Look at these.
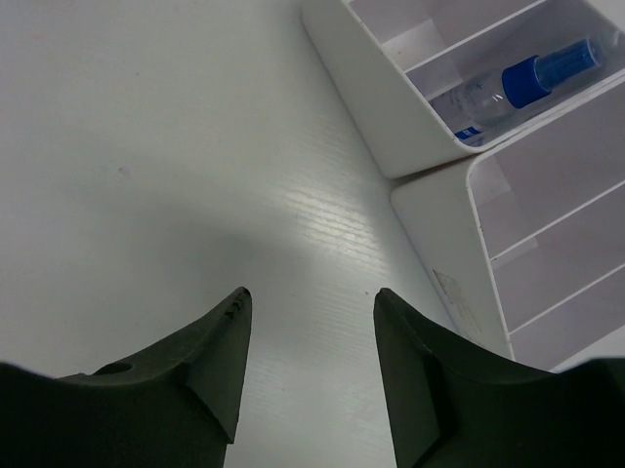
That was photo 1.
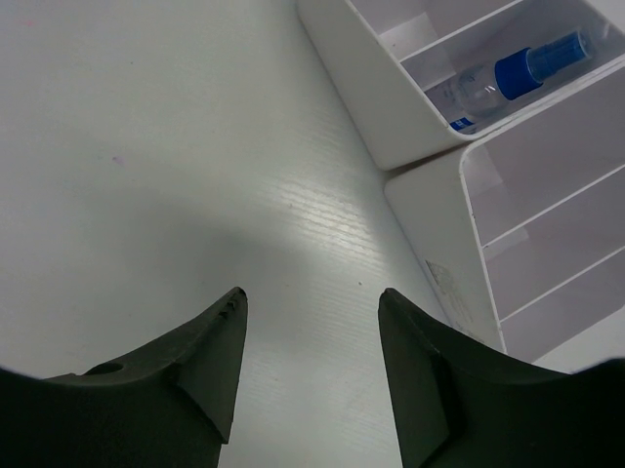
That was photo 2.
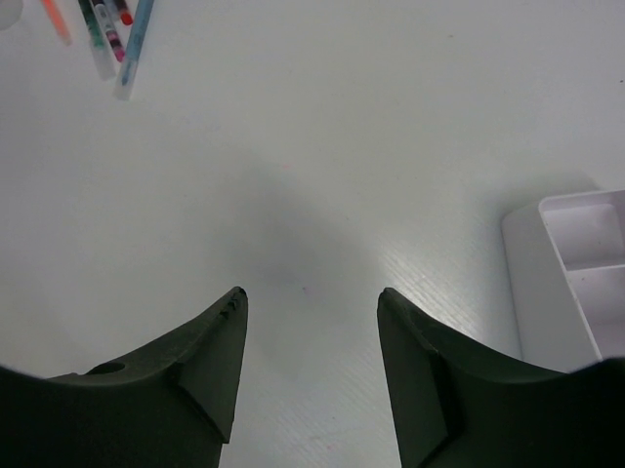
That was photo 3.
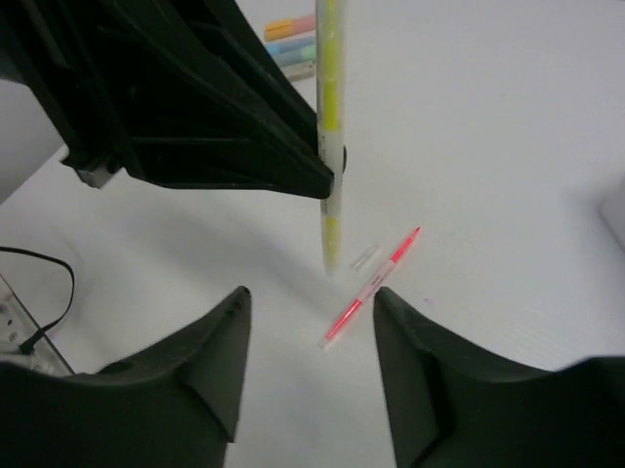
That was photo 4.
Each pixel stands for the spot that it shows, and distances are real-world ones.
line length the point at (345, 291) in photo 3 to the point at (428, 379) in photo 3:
9.4 inches
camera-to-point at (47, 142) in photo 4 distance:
25.6 inches
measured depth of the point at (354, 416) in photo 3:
12.4 inches
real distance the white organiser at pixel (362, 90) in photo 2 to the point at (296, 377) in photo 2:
8.3 inches
